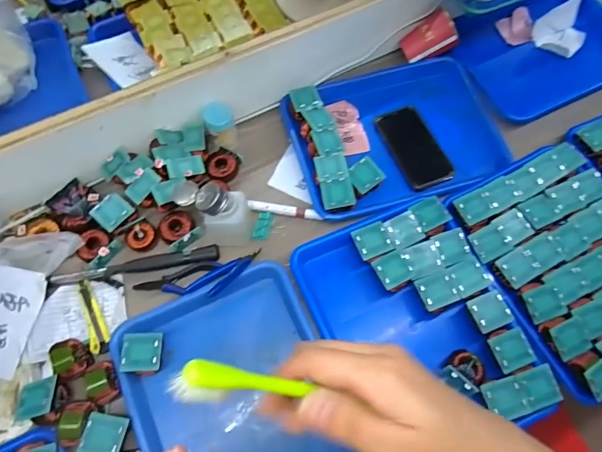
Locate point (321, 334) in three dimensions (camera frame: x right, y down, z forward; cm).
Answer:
(2.8, 14.7, 54.8)

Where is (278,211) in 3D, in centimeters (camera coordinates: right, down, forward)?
(-3.4, -2.1, 63.0)

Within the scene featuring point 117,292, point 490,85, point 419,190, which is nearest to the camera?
point 117,292

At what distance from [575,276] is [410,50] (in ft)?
1.532

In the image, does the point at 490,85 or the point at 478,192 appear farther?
the point at 490,85

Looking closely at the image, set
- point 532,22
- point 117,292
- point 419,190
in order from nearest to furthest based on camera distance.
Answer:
point 117,292, point 419,190, point 532,22

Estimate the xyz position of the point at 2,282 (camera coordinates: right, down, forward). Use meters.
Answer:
(-0.390, 0.075, 0.546)

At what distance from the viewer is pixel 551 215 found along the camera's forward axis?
0.594 m

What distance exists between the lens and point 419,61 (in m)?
0.738

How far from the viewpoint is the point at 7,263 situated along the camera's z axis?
57.7cm

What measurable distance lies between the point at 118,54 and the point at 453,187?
0.634 meters

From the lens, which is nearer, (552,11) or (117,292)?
(117,292)

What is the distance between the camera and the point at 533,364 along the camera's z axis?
1.697ft

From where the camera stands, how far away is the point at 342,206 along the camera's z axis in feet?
1.964

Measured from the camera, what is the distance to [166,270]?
59.8 centimetres

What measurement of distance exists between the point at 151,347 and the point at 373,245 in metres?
0.318

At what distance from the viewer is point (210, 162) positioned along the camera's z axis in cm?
65.8

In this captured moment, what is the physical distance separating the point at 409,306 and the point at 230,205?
0.287 m

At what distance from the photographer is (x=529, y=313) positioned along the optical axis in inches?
21.36

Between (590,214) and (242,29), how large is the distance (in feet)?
2.106

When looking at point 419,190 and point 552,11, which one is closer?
point 419,190

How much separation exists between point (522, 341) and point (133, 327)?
0.505 meters

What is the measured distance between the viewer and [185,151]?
63.0 centimetres
